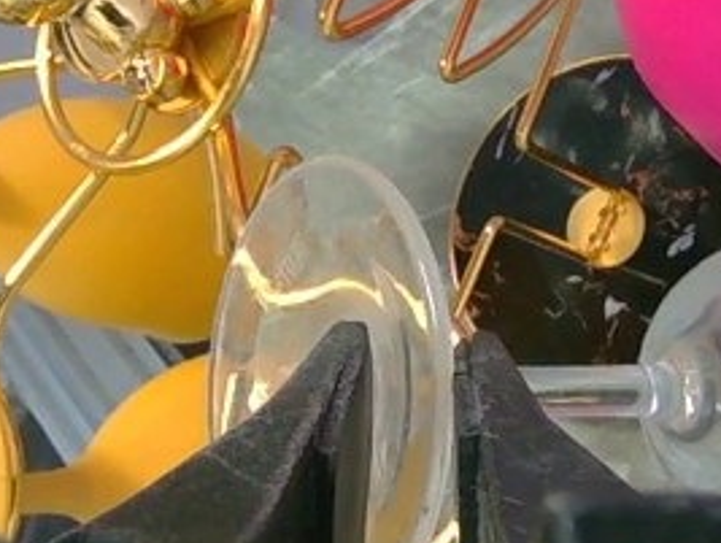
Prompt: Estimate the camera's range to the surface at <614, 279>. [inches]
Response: 17.5

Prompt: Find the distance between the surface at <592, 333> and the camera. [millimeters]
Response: 448

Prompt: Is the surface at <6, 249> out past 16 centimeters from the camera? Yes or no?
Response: yes

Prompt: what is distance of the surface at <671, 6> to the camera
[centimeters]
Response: 22.0

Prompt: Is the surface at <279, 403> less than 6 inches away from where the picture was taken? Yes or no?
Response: yes

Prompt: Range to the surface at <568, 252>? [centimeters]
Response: 45.8

